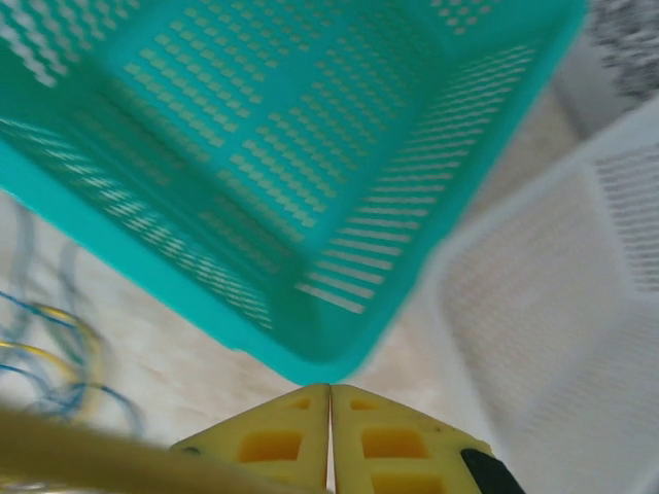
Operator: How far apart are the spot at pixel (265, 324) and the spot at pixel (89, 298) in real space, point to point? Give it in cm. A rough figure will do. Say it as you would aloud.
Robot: Thirteen centimetres
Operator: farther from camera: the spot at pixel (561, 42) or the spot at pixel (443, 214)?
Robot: The spot at pixel (561, 42)
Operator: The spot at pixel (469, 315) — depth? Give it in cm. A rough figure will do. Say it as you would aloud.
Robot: Thirty-seven centimetres
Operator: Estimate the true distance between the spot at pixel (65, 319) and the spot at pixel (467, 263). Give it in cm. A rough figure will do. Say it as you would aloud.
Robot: Thirty-two centimetres
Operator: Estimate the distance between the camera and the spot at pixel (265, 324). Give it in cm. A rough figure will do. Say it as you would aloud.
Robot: Twenty-one centimetres
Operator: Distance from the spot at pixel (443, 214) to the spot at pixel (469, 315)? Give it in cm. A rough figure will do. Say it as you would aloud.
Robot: Sixteen centimetres
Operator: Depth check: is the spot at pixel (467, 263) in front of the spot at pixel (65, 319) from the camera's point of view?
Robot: No
